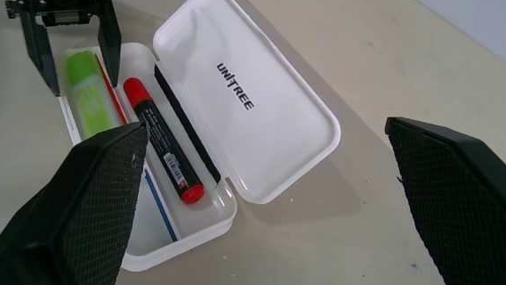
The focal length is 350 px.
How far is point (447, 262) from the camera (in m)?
0.074
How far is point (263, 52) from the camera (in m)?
0.291
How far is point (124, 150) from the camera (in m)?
0.084
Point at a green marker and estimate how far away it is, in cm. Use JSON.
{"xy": [96, 117], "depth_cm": 27.0}
